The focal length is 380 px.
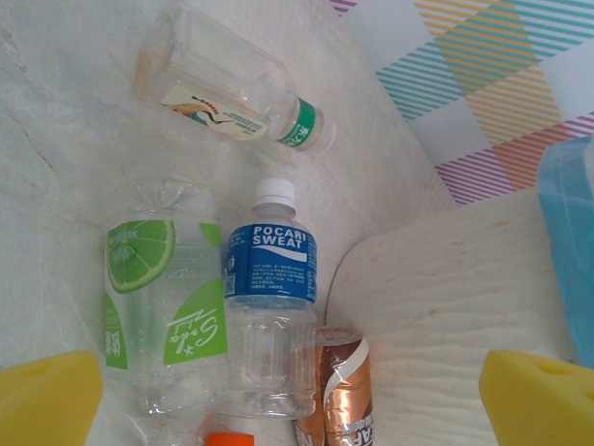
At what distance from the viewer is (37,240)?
0.658 ft

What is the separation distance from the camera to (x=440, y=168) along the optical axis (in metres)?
0.60

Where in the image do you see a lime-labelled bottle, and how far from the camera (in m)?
(162,314), 0.183 m

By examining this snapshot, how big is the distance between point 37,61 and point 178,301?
16.7 cm

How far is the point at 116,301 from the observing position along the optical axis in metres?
0.19

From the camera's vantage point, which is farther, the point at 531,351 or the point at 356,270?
the point at 356,270

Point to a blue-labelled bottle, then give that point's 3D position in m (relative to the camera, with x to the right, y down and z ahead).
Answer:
(270, 303), at (-0.016, 0.051, 0.237)

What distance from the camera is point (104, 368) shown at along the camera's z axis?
0.687ft

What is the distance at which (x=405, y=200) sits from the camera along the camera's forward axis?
19.59 inches

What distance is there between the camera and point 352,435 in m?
0.26

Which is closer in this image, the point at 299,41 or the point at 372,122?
the point at 299,41

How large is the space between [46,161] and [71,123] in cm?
2.9

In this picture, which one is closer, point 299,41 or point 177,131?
point 177,131

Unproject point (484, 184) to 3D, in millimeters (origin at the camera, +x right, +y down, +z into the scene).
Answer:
(288, -59, 591)

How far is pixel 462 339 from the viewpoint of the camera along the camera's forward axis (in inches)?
9.67

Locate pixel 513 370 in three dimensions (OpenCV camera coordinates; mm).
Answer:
(46, 32, 82)

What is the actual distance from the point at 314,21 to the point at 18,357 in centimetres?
42.3

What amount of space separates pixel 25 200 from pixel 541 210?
1.008 feet

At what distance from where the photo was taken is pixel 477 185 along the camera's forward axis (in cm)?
59.7
